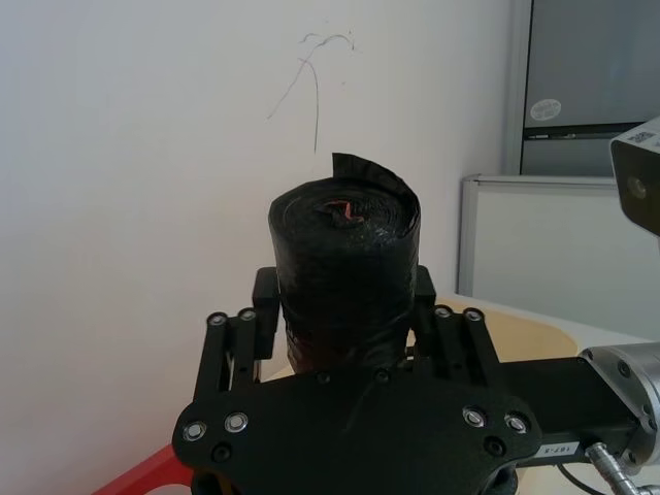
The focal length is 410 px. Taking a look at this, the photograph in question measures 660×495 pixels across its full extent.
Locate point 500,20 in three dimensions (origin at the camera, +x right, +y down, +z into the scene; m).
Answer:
(0.327, -0.436, 0.765)

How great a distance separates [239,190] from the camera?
42.8 cm

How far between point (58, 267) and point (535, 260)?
2.501 feet

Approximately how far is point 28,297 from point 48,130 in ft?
0.410

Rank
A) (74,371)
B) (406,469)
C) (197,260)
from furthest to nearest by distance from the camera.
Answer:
(197,260) → (74,371) → (406,469)

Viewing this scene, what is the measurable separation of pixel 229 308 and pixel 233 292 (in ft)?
0.062

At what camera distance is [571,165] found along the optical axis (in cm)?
82.8

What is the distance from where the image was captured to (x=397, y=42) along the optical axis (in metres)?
0.543

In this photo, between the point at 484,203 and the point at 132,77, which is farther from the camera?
the point at 484,203

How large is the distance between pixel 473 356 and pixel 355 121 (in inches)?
17.24

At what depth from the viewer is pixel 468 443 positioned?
0.100 metres

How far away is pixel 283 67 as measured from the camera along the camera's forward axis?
0.425m

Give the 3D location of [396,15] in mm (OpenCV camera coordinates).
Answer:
(89, -308, 531)

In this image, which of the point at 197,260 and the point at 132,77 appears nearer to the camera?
the point at 132,77

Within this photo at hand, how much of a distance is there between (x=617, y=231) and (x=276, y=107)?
0.608 metres

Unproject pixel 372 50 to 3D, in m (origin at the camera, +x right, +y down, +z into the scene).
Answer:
(0.056, -0.253, 0.512)

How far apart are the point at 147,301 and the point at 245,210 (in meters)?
0.136

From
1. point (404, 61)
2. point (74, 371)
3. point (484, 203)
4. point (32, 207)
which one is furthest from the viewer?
point (484, 203)

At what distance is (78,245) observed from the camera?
1.059 ft

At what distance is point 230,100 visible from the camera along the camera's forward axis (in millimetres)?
392

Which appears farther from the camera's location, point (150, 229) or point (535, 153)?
point (535, 153)

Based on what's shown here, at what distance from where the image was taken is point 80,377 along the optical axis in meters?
0.340

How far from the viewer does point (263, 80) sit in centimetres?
41.2
